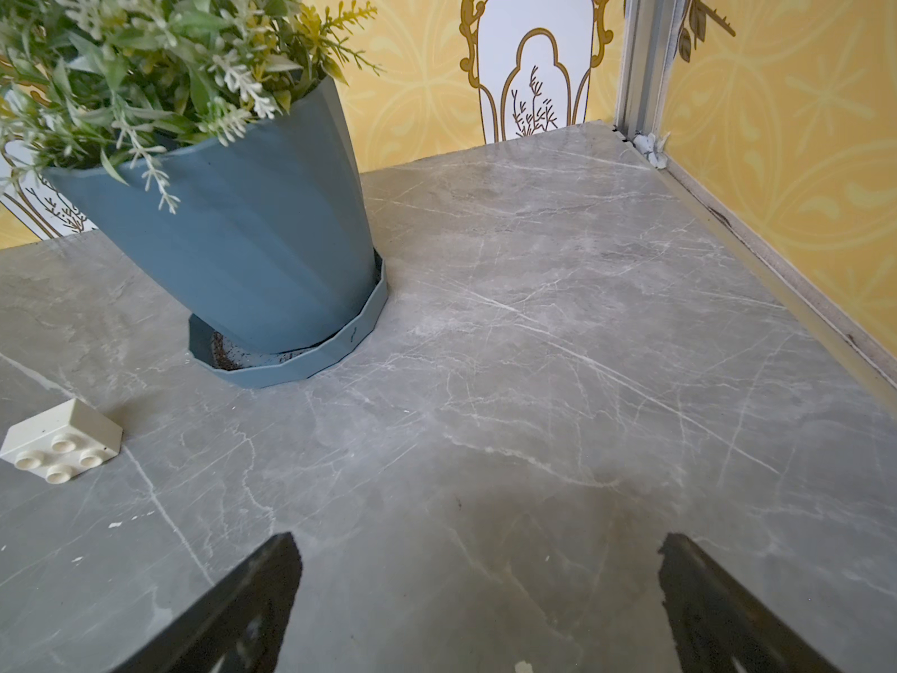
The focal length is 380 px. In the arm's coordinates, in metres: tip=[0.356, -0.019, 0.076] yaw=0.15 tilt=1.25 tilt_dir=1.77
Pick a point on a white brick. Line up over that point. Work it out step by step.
White brick: pixel (62, 443)
Where the gripper would land: (498, 621)
Offset right in the image ≈ -0.231 m
Offset up in the image ≈ 0.073 m
Image right, in the arm's axes = (cos(yaw), sin(yaw)) = (cos(0.15), sin(0.15)) = (0.989, 0.149)
Image up, in the arm's axes = (-sin(yaw), cos(yaw)) = (-0.149, 0.989)
Move = offset right × image right + offset up × image up = -0.231 × (0.989, 0.149) + 0.073 × (-0.149, 0.989) = (-0.239, 0.038) m
New position = tip + move = (0.356, -0.019) + (-0.239, 0.038) = (0.117, 0.019) m
Distance to move = √((-0.239)² + 0.038²) = 0.242 m
Lined up before moving (within 0.02 m)? 0.242 ≥ 0.02, so no
